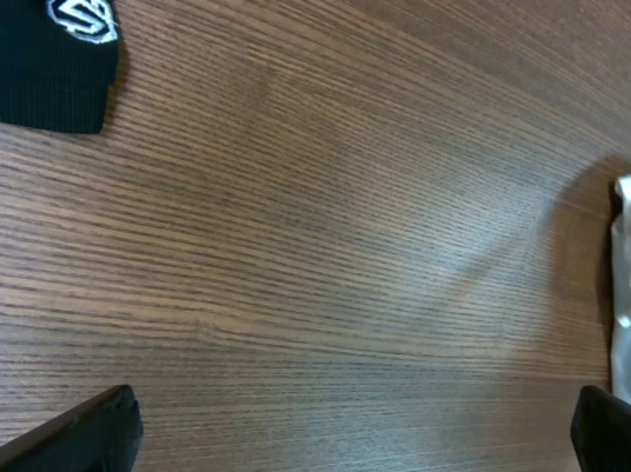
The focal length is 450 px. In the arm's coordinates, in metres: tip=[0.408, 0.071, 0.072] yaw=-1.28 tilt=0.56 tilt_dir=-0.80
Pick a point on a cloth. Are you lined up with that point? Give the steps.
Cloth: at (17, 61)
Spot straight below the gripper: (244, 296)
Gap right in the image ≈ -0.059 m
Gap up in the image ≈ 0.075 m
Image right, in the arm's axes = (cos(yaw), sin(yaw)) = (cos(-1.28), sin(-1.28)) = (0.287, -0.958)
Image up, in the arm's axes = (-sin(yaw), cos(yaw)) = (0.958, 0.287)
Move = gap right × image right + gap up × image up = -0.059 × (0.287, -0.958) + 0.075 × (0.958, 0.287) = (0.055, 0.078) m
New position = tip + move = (0.408, 0.071) + (0.055, 0.078) = (0.463, 0.149) m
Length of the move = √(0.055² + 0.078²) = 0.095 m
Lined up (within 0.02 m)? 0.095 ≥ 0.02, so no
